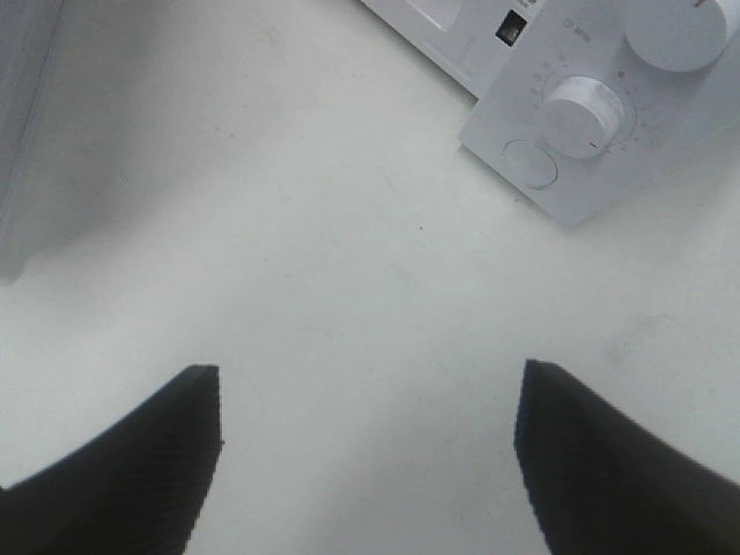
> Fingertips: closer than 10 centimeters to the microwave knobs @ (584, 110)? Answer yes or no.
No
